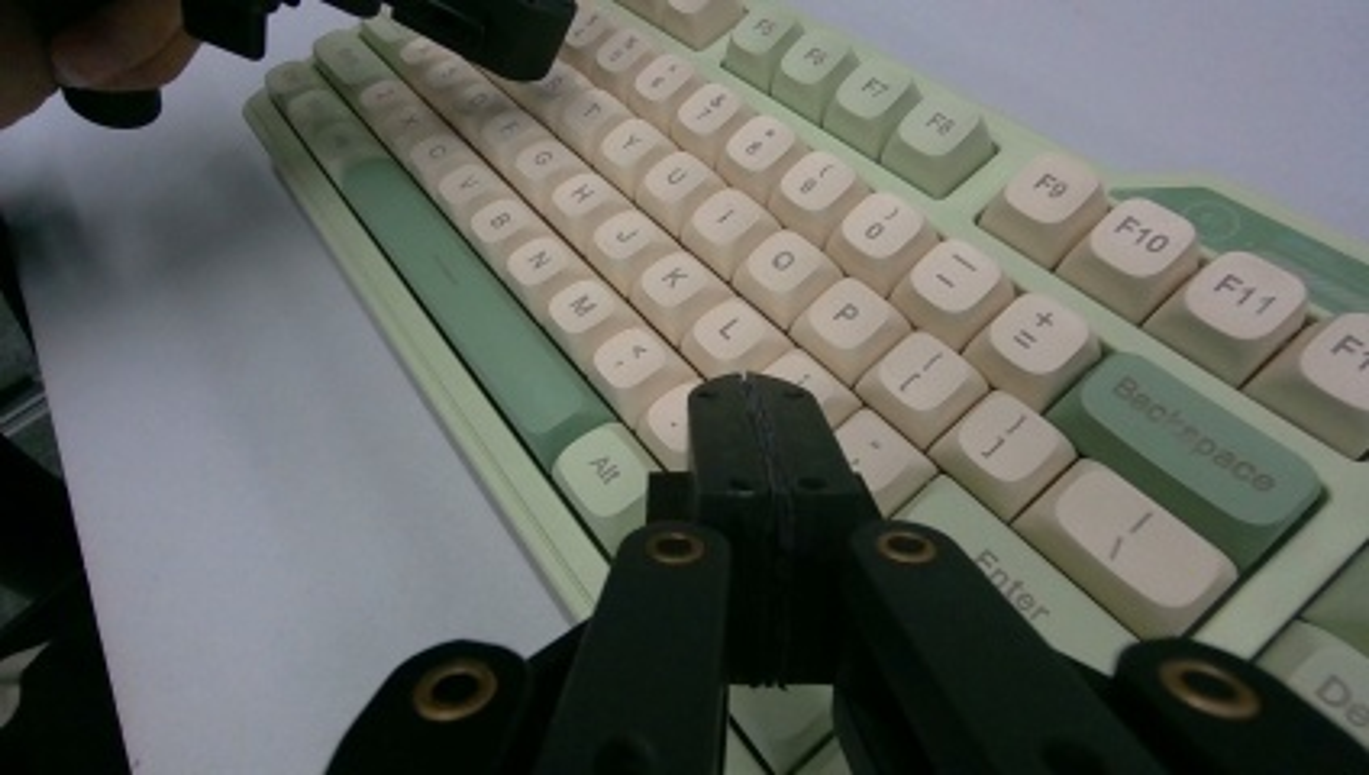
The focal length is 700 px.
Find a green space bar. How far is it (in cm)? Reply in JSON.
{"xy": [544, 395], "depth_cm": 14.7}
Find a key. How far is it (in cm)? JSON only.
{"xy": [1144, 563], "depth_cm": 10.6}
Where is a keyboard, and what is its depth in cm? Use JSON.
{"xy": [1067, 330], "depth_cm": 12.4}
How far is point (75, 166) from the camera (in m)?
0.28
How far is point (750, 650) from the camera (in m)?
0.07
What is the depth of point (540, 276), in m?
0.16
